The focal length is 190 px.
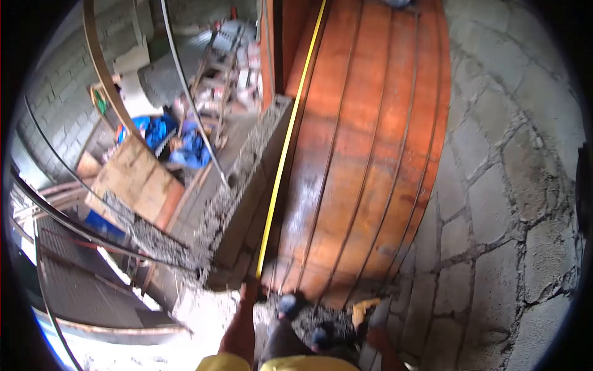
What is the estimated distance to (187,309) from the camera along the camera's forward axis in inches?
62.43

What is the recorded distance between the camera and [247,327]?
42.8 cm

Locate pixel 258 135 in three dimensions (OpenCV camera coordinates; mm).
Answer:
(-170, -226, 737)

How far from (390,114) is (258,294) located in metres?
1.02

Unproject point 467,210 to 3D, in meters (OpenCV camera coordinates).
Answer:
(0.684, 0.080, 0.553)

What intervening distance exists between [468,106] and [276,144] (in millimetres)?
958

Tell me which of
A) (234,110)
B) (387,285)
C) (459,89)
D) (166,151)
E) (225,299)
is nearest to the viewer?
(459,89)

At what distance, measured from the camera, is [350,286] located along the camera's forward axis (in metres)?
1.11

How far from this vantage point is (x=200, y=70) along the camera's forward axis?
288.0 cm

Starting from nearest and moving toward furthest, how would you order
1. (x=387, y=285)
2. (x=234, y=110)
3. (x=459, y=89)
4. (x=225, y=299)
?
(x=459, y=89) → (x=387, y=285) → (x=225, y=299) → (x=234, y=110)

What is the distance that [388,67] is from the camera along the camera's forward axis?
79.4 cm

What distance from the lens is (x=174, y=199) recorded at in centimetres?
217.5

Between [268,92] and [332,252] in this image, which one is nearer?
[268,92]

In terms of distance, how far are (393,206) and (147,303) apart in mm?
3722

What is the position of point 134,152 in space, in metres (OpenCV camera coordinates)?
(-1.944, -0.455, 1.553)

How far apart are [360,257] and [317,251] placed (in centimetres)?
26.4

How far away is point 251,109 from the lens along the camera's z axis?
11.502 ft

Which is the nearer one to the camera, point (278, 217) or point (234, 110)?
point (278, 217)

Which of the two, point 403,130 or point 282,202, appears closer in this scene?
point 403,130

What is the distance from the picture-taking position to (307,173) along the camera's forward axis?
1034 mm

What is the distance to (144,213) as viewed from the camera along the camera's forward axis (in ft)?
5.90

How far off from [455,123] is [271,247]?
130.2 cm

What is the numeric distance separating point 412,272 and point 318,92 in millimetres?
1113
